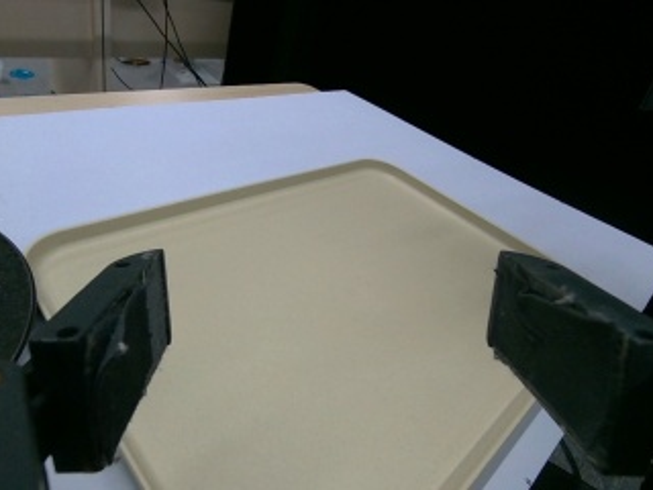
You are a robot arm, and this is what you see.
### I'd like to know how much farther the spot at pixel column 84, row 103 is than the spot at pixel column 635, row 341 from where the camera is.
44.5 centimetres.

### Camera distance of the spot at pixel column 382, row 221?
42.4 centimetres.

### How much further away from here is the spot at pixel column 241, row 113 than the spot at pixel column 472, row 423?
28.9 centimetres.

